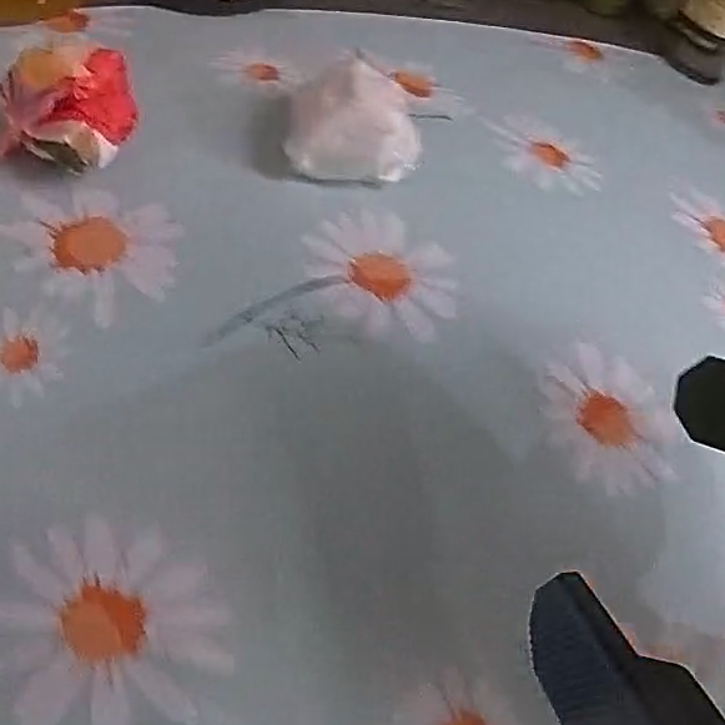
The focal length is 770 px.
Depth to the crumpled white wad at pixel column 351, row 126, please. The crumpled white wad at pixel column 351, row 126 sits about 285 millimeters away.
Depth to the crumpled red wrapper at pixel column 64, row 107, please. The crumpled red wrapper at pixel column 64, row 107 sits about 260 millimeters away.
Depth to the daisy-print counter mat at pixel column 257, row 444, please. The daisy-print counter mat at pixel column 257, row 444 sits about 236 millimeters away.
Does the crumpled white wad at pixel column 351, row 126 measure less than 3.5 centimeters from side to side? nope
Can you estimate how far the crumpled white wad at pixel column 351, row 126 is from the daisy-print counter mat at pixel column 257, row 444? Around 132 millimeters.
